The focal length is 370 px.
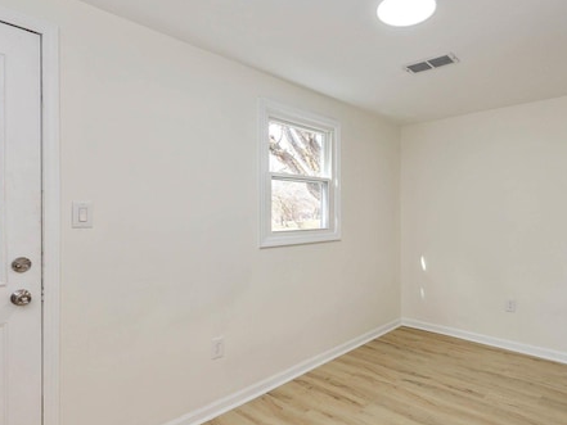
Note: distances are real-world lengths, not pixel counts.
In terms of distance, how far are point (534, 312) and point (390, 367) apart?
1.44 metres

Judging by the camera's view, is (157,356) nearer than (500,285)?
Yes

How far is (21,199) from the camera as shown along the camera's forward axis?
181 centimetres

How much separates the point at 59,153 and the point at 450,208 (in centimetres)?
329

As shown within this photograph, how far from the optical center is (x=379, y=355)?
3.23 meters

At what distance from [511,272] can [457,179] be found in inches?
42.0

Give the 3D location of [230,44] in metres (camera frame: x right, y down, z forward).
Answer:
(-0.30, -1.01, 2.33)

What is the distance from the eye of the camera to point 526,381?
252 cm

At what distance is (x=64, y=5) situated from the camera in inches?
76.4

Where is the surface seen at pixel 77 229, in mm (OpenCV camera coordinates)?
(-983, 88, 1949)

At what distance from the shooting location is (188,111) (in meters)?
2.35

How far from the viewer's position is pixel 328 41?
7.21 ft

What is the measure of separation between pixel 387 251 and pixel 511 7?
2.63 m

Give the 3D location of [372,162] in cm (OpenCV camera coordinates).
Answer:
(93, -51, 371)

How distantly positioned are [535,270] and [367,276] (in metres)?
1.56

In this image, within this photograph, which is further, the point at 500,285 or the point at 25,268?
the point at 500,285

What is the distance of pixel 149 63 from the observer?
220cm

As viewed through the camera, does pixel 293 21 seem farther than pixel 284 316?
No

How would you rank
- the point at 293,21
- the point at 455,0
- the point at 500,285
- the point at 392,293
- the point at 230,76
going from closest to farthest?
the point at 455,0 < the point at 293,21 < the point at 230,76 < the point at 500,285 < the point at 392,293

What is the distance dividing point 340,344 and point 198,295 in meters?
1.59

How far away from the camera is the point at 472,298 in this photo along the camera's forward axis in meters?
3.44

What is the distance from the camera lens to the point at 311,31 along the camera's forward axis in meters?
2.09

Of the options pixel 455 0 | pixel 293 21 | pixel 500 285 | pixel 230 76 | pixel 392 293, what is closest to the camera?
pixel 455 0
